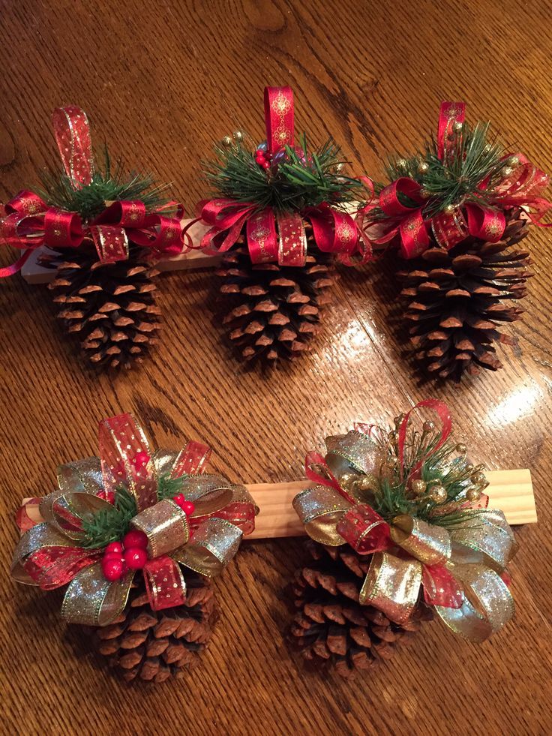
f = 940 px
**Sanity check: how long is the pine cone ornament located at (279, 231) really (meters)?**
0.211 m

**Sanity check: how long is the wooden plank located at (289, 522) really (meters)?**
0.383 m

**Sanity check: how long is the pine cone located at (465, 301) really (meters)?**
0.141 m

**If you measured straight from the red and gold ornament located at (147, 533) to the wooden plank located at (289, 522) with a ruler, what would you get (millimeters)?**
131 mm

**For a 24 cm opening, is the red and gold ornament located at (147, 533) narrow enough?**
yes

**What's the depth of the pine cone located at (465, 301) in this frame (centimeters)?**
71.9 cm

